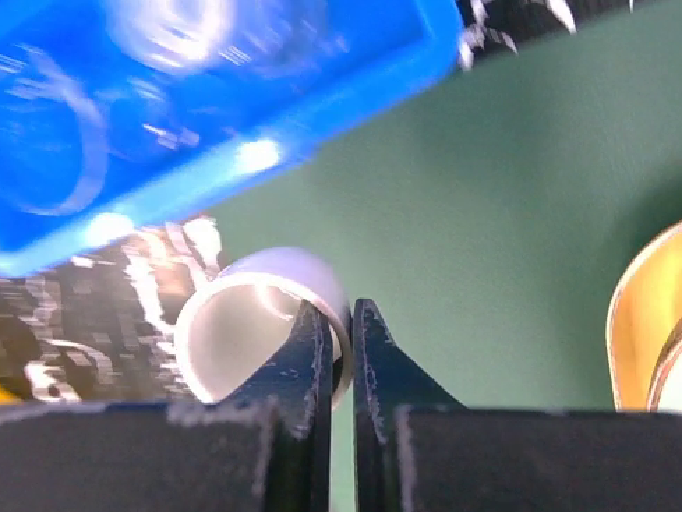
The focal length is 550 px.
Need depth of the blue divided bin near <318, 106> from the camera. Use a full sentence.
Answer: The distance from the camera to the blue divided bin near <318, 106> is 16.6cm.
In terms of depth, which comes first from the camera: the point at <112, 286> or the point at <84, 88>? Use a full sentence.
Answer: In this photo, of the point at <112, 286> and the point at <84, 88>, the one closer to the camera is the point at <84, 88>.
Is the point at <423, 380> nearer the camera than the point at <417, 281> is?
Answer: Yes
